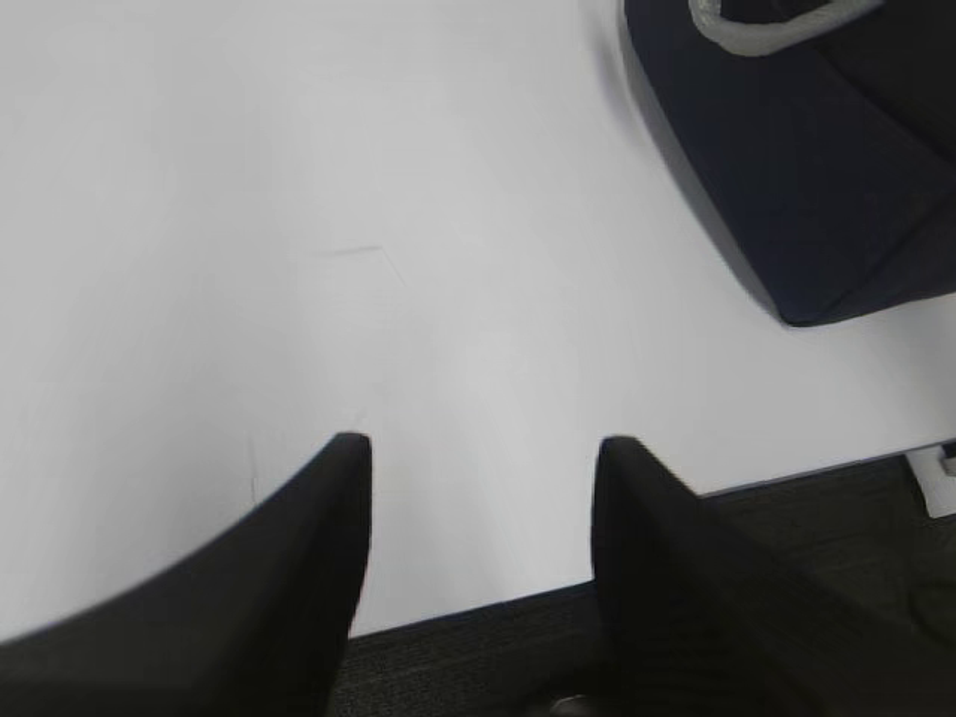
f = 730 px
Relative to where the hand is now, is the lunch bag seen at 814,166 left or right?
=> right
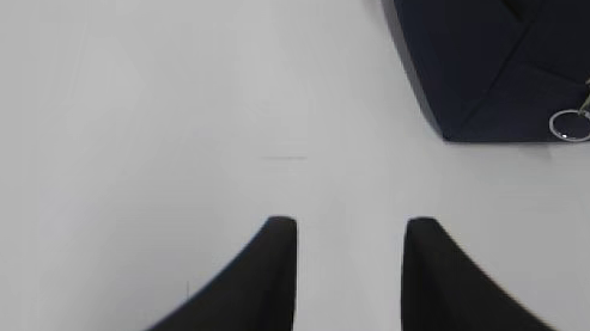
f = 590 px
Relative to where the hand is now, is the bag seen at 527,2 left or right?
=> right
